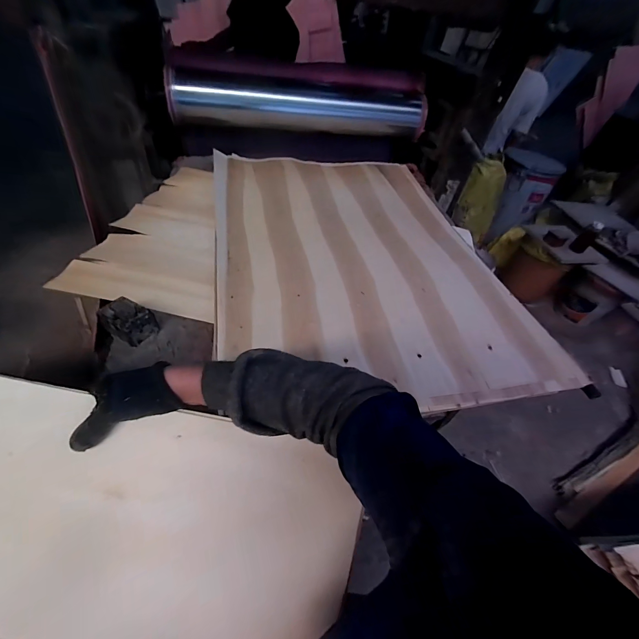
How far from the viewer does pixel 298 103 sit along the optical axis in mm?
1528

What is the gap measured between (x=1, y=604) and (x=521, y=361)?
3.263 ft

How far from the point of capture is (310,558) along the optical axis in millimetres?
396

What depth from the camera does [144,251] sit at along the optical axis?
0.943m

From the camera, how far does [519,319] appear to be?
0.912m

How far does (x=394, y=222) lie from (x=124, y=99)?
42.14 inches

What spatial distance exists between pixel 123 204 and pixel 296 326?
1.087m

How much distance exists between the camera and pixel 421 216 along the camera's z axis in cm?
127.0

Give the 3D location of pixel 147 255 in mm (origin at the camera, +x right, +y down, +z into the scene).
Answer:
(-521, -193, 930)

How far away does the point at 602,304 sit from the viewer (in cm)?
199.8

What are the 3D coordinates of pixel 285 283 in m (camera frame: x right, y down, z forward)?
(-0.098, -0.104, 0.874)

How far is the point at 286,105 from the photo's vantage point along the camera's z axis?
1.526m

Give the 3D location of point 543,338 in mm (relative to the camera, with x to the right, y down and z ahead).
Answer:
(609, 51, 836)

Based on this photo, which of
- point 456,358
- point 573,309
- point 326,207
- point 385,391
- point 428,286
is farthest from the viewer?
point 573,309

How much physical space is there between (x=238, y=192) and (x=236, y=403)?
107.5cm

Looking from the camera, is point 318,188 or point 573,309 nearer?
point 318,188

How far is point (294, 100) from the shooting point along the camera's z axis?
1.518m

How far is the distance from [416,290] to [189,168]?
116.0 centimetres

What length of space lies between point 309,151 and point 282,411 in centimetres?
172.3

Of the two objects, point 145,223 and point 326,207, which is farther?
point 326,207

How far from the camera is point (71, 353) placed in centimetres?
172.4

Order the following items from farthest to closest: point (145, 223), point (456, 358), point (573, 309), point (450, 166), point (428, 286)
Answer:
point (573, 309) → point (450, 166) → point (145, 223) → point (428, 286) → point (456, 358)

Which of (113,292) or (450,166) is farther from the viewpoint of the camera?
(450,166)
